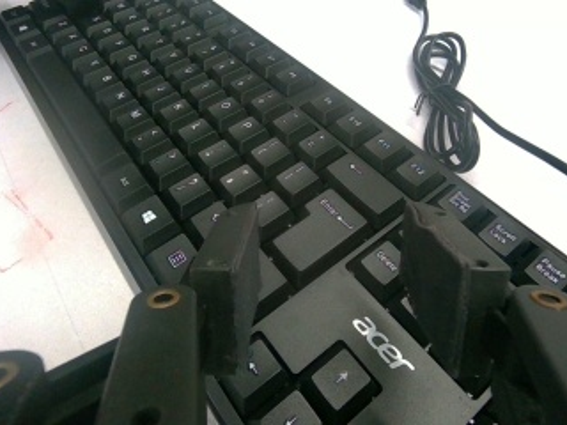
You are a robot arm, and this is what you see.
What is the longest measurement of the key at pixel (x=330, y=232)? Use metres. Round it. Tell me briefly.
0.04 m, roughly.
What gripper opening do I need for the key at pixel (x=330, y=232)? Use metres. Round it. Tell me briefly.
Roughly 0.02 m.
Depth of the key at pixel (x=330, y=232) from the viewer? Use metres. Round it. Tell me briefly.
About 0.14 m from the camera.
